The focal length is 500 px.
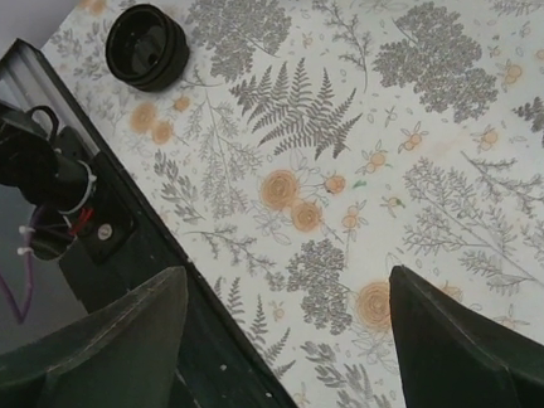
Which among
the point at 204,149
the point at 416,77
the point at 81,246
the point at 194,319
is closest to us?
the point at 416,77

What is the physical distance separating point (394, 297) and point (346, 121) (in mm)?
339

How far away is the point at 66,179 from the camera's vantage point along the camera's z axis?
543mm

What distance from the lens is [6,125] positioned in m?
0.469

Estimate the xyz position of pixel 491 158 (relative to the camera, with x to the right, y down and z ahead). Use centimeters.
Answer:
(17.6, -3.7, 39.0)

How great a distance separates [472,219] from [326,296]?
0.136 metres

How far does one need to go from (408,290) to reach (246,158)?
1.285 ft

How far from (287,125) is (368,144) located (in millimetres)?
88

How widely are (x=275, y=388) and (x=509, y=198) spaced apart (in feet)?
0.819

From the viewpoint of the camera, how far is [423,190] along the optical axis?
1.343 feet

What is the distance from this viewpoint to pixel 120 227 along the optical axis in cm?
55.2

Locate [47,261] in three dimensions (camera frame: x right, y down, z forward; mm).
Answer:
(-270, 69, 603)

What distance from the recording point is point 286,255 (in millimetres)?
453

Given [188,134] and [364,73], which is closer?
[364,73]

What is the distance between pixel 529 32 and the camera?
0.404 m

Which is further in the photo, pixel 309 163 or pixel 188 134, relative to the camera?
pixel 188 134

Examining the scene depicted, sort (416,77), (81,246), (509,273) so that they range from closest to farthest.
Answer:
(509,273) < (416,77) < (81,246)

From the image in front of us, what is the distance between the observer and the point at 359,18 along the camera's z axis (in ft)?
1.600

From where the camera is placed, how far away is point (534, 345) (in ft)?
0.280

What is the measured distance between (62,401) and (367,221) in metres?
0.372

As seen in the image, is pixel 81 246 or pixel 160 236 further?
pixel 81 246

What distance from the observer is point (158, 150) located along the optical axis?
56.6cm

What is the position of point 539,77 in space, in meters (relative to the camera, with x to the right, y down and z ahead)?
(0.216, -0.102, 0.390)
